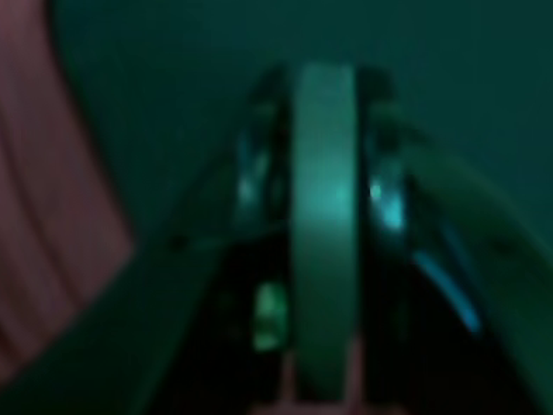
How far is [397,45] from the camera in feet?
0.572

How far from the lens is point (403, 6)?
175 millimetres

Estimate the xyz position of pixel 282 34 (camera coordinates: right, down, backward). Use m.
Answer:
(0.002, -0.040, -0.178)

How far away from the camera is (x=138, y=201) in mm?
178

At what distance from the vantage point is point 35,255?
0.180 m

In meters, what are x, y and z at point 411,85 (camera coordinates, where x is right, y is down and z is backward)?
(0.031, -0.028, -0.173)

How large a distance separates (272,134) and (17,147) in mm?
104

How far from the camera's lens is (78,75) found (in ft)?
0.600

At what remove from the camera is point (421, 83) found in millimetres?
173

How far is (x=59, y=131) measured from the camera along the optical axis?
0.596 feet

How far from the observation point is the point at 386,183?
89 millimetres

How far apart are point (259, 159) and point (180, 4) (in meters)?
0.098

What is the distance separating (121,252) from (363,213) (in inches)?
3.87

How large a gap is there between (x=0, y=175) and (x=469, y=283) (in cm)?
13.6

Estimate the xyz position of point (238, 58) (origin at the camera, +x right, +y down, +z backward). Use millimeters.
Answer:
(-8, -35, -179)

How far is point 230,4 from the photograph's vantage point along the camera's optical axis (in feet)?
0.590
